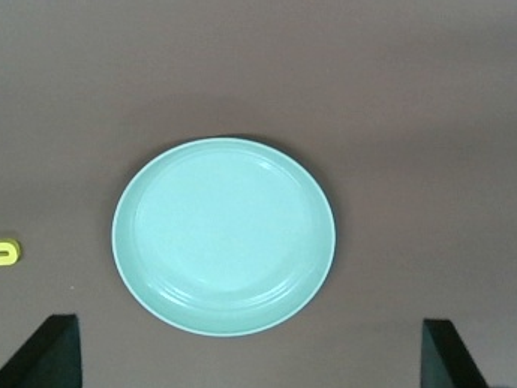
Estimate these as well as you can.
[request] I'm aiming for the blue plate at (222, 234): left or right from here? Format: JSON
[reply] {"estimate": "left"}
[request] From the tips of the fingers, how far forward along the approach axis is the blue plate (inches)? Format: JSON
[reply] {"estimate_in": 14.4}
